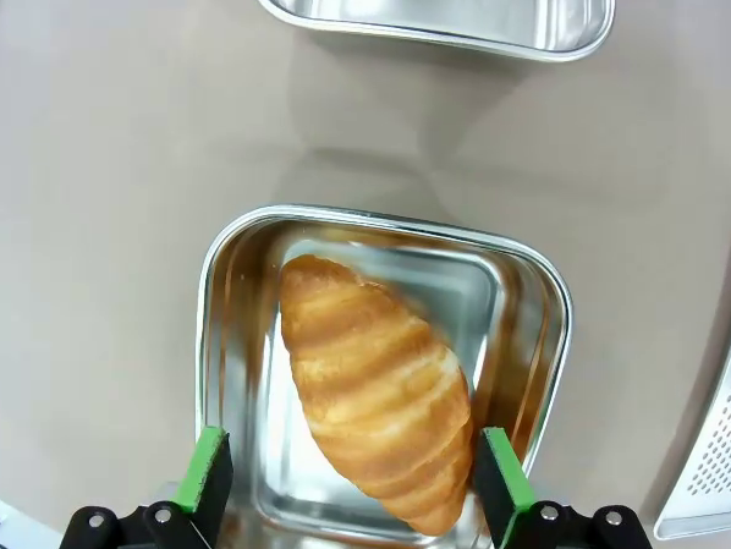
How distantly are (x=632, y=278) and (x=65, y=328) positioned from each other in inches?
12.03

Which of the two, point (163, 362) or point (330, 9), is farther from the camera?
point (163, 362)

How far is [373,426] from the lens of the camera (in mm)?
156

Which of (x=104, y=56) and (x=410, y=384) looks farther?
(x=104, y=56)

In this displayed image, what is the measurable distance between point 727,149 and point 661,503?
21.6 cm

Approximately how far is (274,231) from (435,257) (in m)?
0.068

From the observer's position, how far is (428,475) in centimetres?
16.1

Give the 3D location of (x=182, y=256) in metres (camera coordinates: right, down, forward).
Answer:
(-0.087, -0.009, 0.201)

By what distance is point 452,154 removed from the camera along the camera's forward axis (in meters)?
0.181

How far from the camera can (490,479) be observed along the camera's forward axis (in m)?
0.109

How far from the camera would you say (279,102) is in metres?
0.182

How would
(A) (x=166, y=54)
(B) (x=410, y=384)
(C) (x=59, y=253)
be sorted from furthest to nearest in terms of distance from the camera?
(C) (x=59, y=253), (A) (x=166, y=54), (B) (x=410, y=384)

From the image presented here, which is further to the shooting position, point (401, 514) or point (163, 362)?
point (163, 362)

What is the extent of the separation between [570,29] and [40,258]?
0.982ft

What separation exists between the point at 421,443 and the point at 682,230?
0.160 metres

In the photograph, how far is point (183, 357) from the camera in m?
0.213

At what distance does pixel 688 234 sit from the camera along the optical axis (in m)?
0.178

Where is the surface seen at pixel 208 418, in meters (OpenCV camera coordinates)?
(-0.062, 0.056, 0.162)

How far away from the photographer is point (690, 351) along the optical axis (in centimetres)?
19.0

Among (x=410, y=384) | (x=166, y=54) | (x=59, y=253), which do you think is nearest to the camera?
(x=410, y=384)

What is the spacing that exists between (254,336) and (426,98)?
127mm

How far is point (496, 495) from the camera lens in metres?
0.102

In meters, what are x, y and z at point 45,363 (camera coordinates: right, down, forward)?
(-0.202, 0.054, 0.225)
